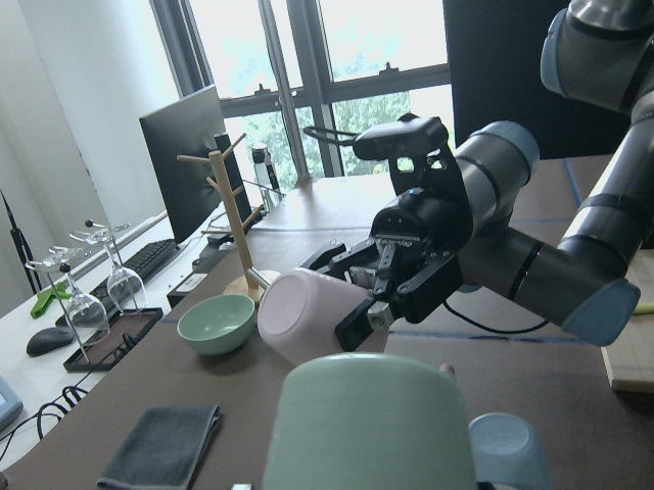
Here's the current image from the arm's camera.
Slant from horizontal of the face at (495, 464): 27 degrees
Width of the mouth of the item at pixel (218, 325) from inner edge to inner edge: 0.124 metres
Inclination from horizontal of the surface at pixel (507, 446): 4 degrees
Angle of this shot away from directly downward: 65 degrees
